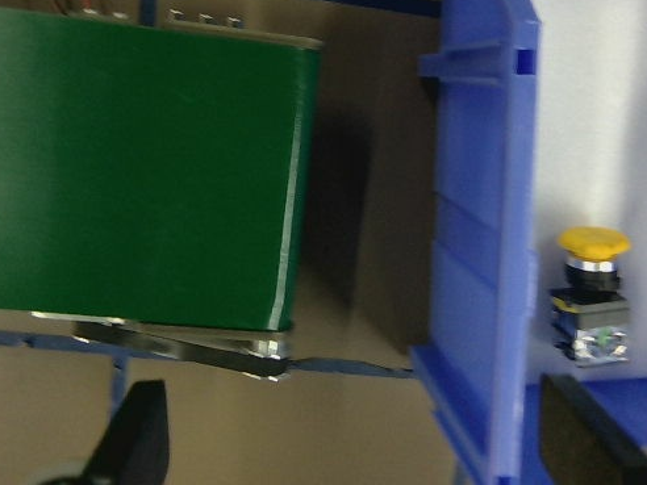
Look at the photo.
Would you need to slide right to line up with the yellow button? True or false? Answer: true
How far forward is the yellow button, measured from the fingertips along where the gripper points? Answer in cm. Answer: roughly 20.7 cm
